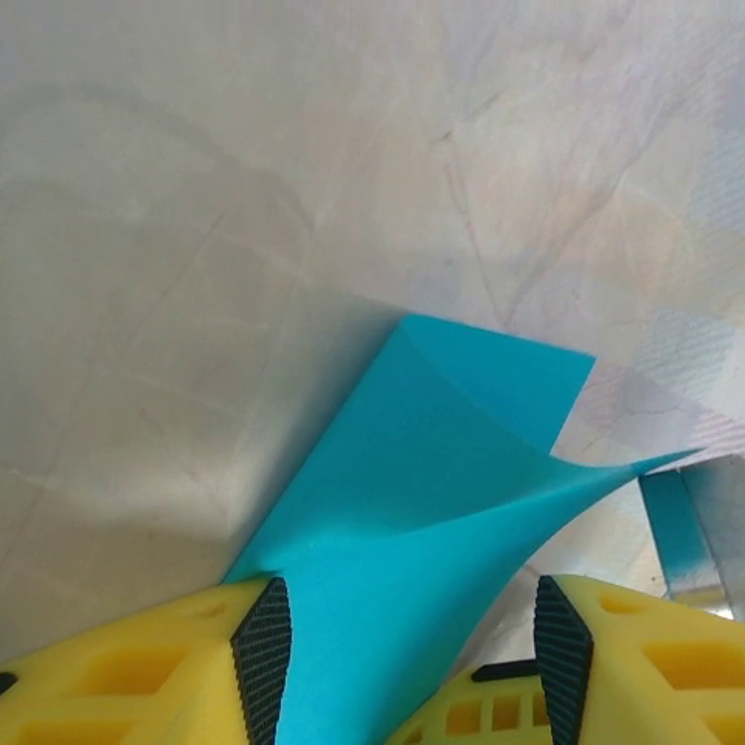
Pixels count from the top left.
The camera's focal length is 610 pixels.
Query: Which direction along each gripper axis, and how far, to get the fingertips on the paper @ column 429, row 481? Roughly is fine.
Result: 0 in right / 0 in up / 1 in forward
